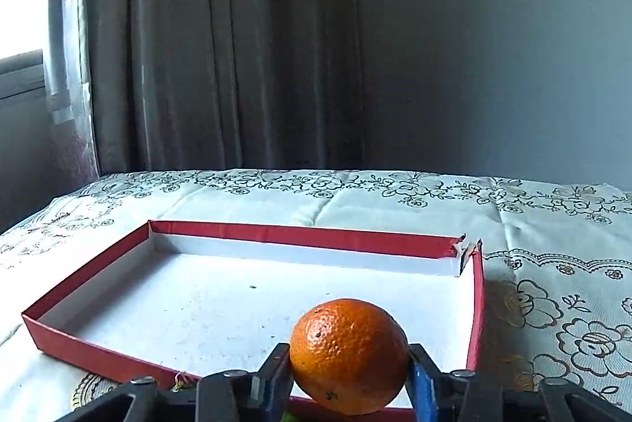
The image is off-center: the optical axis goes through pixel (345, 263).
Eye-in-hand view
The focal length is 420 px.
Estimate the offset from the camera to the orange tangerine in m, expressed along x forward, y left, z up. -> 0.108, 0.000, -0.027
